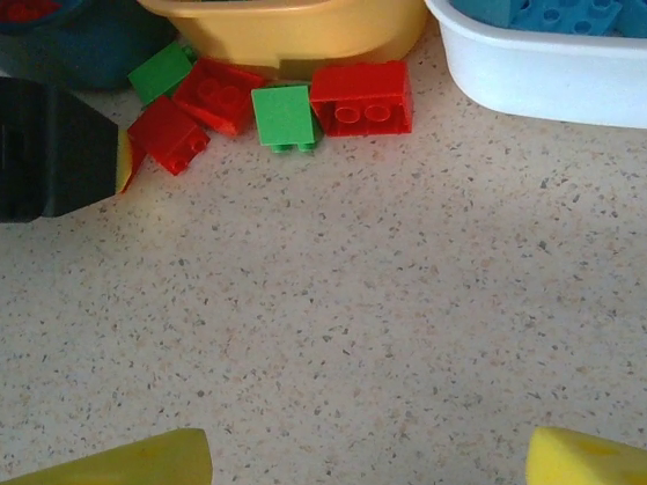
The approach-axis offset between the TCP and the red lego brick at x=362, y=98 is 0.17m.
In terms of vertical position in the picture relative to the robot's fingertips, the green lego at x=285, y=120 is further up.
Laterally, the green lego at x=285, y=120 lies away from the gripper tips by 0.04m left.
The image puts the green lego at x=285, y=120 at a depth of 0.24m.
